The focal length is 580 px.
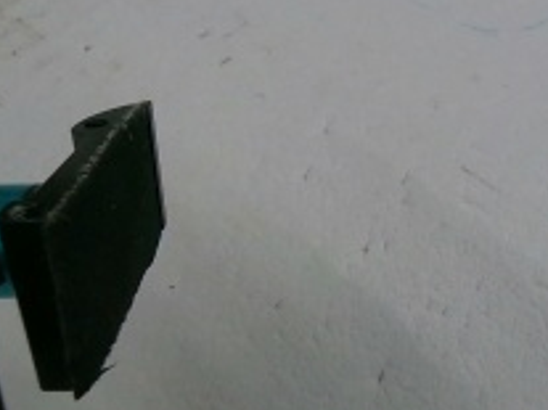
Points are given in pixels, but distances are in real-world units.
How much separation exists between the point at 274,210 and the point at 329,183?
1.8cm

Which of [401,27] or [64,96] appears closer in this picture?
[64,96]

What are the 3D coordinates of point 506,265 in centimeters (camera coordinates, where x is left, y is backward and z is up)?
(-6.2, -15.1, -1.6)

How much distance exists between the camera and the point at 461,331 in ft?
0.458

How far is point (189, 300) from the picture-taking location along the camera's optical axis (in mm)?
141

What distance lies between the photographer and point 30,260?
2.89 inches

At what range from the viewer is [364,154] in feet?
0.556

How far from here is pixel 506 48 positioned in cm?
20.3

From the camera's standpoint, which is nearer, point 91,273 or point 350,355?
point 91,273

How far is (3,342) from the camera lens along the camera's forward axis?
0.117 meters

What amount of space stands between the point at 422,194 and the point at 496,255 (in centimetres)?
2.6

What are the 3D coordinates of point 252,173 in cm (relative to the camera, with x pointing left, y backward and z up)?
(0.6, -16.3, 0.9)

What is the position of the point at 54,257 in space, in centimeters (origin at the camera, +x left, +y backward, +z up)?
(2.7, -7.4, -0.6)

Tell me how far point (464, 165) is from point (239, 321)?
0.082 metres

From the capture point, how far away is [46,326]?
7.6cm

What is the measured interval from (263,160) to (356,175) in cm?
2.7

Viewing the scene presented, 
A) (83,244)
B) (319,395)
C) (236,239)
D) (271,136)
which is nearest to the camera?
(83,244)

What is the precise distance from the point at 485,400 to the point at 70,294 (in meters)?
0.097

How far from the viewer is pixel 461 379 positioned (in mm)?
133

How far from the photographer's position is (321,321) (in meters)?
0.140

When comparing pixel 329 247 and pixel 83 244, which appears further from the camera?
pixel 329 247

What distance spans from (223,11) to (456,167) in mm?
99

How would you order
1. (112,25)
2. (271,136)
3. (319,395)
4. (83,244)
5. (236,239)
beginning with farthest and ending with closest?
(112,25), (271,136), (236,239), (319,395), (83,244)
